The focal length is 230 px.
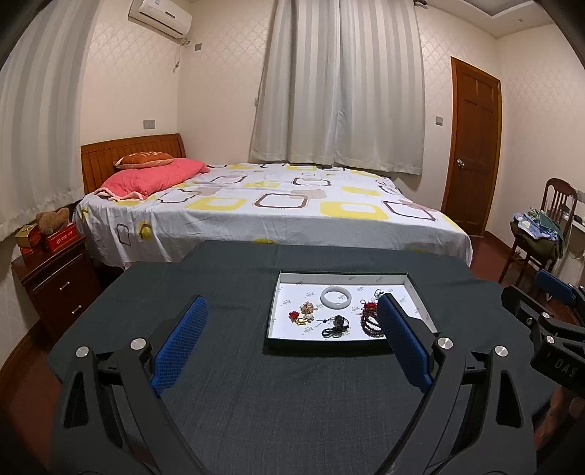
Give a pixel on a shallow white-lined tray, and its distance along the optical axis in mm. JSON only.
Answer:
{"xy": [281, 292], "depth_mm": 508}

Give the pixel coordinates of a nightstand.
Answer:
[55,281]

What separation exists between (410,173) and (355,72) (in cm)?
109.6

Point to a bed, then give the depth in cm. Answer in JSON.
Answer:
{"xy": [278, 204], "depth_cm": 91.6}

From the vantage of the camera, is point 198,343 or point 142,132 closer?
point 198,343

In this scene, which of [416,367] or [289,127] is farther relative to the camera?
[289,127]

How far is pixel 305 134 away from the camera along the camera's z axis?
6.229ft

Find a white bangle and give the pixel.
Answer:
(335,297)

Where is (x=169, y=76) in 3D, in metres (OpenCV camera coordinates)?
(-1.265, -1.642, 1.629)

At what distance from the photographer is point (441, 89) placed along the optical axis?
157.2cm

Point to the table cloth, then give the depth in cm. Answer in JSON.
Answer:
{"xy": [234, 365], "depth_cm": 32.3}

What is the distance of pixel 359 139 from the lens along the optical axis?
185.3cm

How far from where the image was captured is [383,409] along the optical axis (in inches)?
9.59

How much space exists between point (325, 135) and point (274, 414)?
2.02 metres

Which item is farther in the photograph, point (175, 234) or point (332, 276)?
point (175, 234)

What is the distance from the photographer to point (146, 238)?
848mm

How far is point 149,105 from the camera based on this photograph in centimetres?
150.3

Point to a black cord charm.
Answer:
(335,326)

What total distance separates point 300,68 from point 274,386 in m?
2.19

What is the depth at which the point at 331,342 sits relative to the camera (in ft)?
1.11

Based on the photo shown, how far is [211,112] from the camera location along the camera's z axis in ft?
6.42

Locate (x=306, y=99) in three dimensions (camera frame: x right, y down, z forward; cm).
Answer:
(12.6, -122.7, 175.9)

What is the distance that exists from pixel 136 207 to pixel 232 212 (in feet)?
1.71
